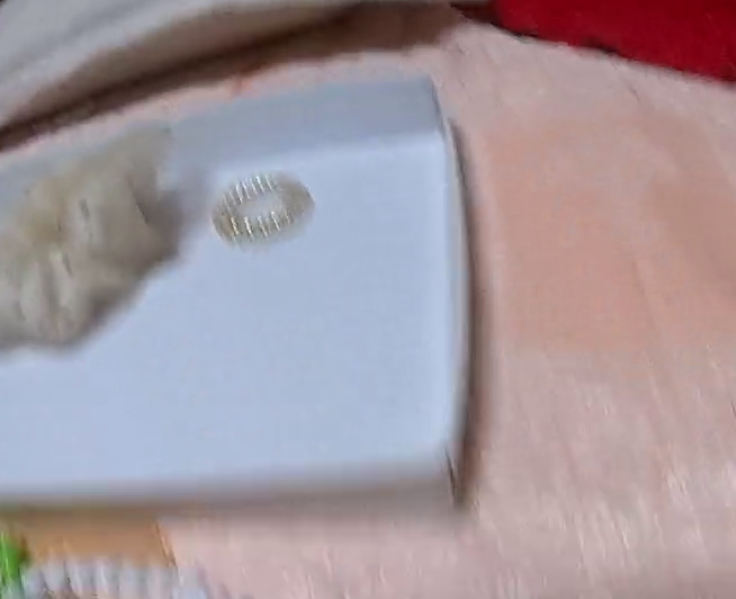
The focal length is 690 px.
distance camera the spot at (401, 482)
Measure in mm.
168 millimeters from the camera.

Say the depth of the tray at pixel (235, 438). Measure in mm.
Close to 218 millimeters.

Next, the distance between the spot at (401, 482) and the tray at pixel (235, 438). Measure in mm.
Roughly 72 millimeters.

